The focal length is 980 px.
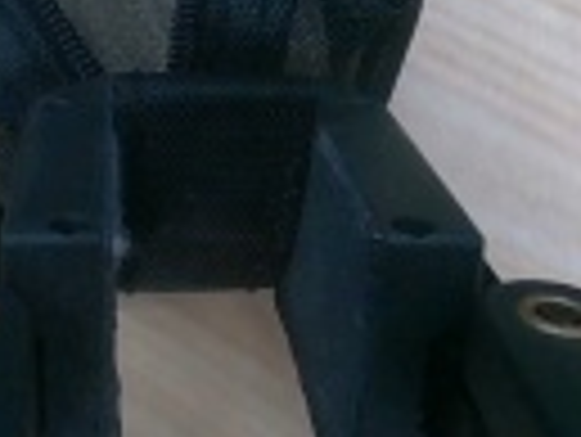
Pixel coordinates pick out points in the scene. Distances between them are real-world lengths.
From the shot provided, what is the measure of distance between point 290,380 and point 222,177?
6.2 centimetres

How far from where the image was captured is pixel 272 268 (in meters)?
0.109

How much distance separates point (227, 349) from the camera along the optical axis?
0.156 metres

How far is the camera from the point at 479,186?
17.0cm

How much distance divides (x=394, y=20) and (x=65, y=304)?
0.203 ft

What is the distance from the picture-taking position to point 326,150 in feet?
0.306

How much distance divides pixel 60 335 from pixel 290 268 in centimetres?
3.7

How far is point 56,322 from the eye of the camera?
0.249ft

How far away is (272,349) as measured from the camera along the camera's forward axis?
15.7 cm

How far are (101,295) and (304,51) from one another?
48 mm

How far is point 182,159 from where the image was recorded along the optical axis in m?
0.098

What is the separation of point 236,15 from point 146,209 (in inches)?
0.90

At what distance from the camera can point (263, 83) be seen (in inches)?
3.81

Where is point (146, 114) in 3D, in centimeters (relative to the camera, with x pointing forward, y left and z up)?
(9.4, 1.4, 1.0)

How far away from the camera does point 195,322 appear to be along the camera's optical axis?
0.158 metres

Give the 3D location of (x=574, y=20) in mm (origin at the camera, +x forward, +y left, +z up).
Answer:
(184, -49, 36)

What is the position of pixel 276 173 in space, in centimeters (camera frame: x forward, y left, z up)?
(10.1, 0.2, 0.5)
